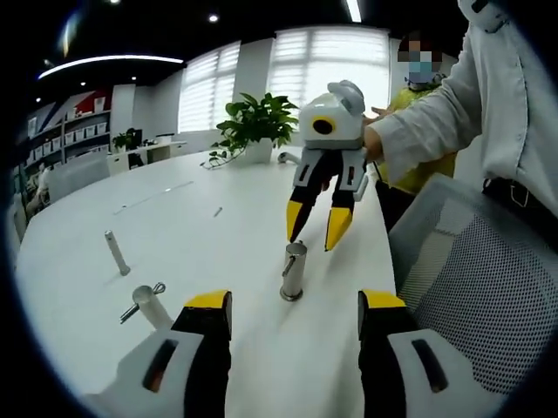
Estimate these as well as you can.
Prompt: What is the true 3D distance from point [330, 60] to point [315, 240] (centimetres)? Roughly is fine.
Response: It's about 264cm.

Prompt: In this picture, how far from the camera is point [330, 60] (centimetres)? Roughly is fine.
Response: I'd say 182cm.

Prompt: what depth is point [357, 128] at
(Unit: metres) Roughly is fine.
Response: The camera is 0.19m from point [357, 128].

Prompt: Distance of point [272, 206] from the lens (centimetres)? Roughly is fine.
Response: Around 41cm.

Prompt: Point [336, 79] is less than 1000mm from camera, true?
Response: No

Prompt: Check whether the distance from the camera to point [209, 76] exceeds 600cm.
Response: No

